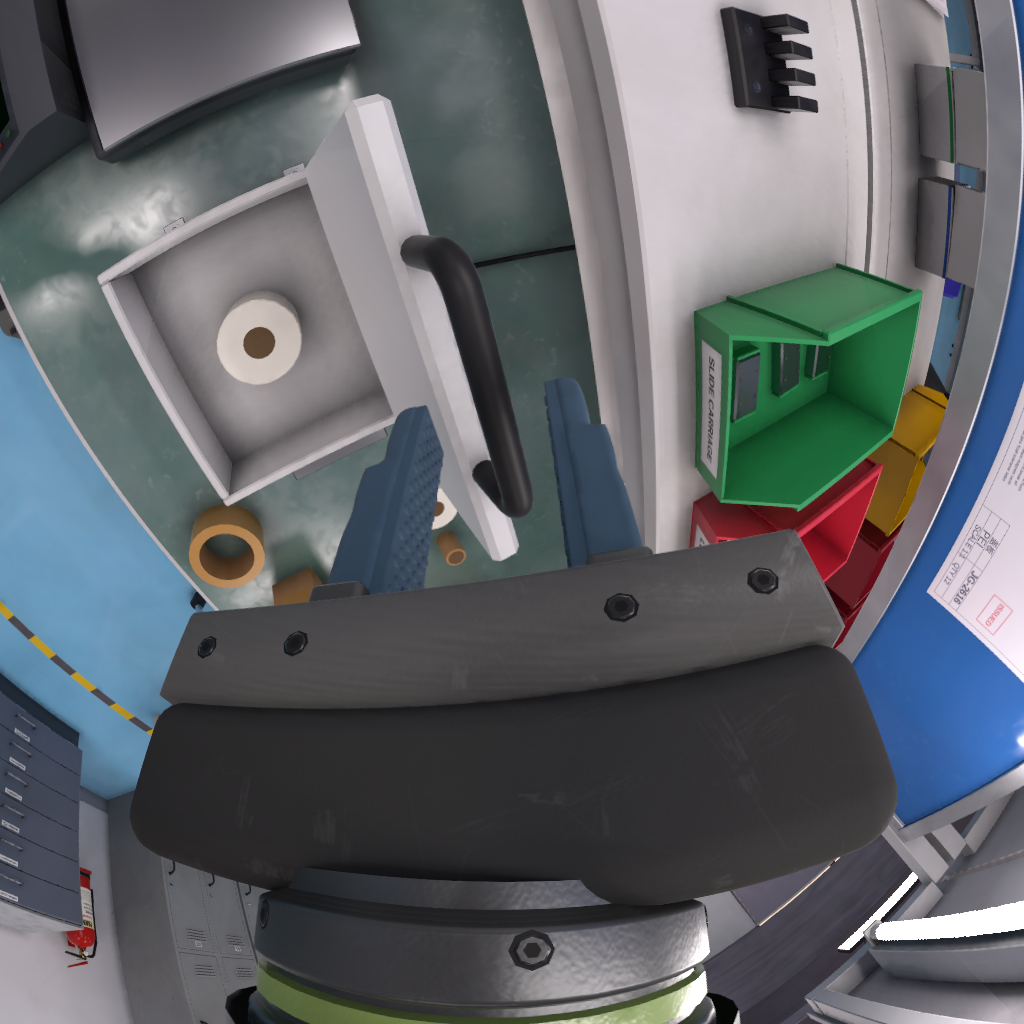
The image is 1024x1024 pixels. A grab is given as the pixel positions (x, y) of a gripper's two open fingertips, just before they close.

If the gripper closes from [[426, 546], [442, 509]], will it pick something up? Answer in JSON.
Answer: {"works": false, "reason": "misses"}

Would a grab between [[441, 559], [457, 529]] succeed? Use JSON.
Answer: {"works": true}

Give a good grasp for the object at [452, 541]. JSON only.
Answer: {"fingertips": [[434, 553], [463, 536]]}

